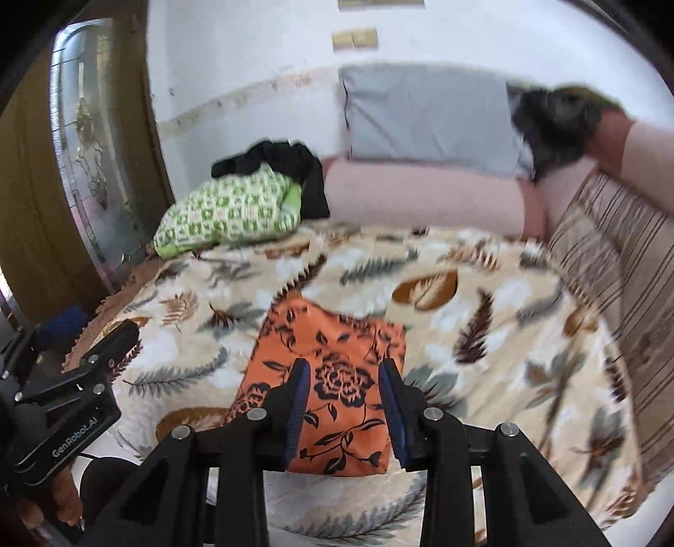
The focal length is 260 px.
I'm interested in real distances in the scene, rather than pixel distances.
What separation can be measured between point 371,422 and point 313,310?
0.717ft

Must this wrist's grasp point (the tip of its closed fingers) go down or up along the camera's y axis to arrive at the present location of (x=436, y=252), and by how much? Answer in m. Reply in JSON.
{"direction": "up", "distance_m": 0.152}

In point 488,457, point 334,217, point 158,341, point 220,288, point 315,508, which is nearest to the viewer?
point 488,457

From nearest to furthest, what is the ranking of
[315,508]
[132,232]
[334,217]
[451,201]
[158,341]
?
[315,508] → [158,341] → [451,201] → [334,217] → [132,232]

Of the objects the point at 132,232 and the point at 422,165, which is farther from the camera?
the point at 132,232

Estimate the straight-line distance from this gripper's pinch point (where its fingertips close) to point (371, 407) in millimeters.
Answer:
192

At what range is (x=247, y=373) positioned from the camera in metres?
0.326

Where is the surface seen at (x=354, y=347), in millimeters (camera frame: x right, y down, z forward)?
(18, 74, 370)

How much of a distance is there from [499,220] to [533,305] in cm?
30.9

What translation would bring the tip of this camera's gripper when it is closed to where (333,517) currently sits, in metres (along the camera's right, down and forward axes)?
(-0.011, 0.224, 0.093)

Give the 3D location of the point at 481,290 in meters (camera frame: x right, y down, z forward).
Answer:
(0.311, -0.013, 0.518)

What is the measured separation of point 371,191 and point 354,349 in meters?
0.540

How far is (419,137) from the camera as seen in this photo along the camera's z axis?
69.5 cm

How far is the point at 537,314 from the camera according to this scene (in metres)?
0.443

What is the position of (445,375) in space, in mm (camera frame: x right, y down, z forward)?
(165, 126, 379)

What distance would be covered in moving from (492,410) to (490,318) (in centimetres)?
20.6

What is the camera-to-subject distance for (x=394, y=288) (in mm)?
563

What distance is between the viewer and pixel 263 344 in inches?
14.29

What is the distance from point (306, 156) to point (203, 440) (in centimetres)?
85.8

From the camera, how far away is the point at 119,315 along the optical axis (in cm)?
53.6

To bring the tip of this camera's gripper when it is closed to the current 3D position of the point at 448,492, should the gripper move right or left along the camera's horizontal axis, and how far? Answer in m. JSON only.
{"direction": "right", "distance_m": 0.025}

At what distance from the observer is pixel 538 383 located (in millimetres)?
320

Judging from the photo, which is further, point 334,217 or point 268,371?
point 334,217

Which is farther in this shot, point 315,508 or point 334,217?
point 334,217

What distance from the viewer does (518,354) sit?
1.235 feet

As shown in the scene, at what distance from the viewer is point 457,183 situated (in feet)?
2.216

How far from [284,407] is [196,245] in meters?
0.813
